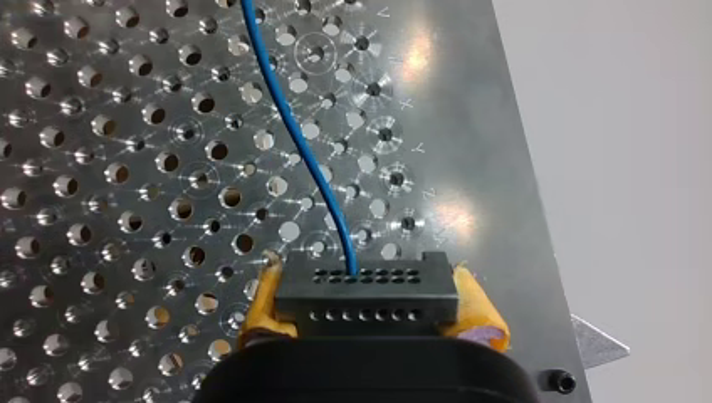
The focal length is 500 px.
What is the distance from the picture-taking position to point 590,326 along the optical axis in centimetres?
24.3

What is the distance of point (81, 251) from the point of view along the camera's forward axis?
0.202 m

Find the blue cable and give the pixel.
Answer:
(294,133)

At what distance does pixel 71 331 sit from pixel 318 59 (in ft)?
0.491

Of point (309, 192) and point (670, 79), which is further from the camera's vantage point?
point (670, 79)

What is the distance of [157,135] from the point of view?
20.6 cm

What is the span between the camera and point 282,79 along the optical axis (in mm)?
212

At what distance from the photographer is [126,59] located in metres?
0.205

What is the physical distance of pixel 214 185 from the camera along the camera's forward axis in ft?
0.685

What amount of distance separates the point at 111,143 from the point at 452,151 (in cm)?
14.2

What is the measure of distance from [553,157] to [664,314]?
0.096 meters

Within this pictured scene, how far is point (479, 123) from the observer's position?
0.224 m

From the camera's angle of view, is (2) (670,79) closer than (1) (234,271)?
No

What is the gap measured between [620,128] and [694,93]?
0.042m

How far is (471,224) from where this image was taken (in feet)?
0.734

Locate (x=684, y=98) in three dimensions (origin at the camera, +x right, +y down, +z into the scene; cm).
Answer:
(15.6, -5.6, 24.3)

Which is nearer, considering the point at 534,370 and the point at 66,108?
the point at 66,108

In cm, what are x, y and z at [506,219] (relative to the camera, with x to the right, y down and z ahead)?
(6.6, 0.2, 22.6)

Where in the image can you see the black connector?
[366, 291]
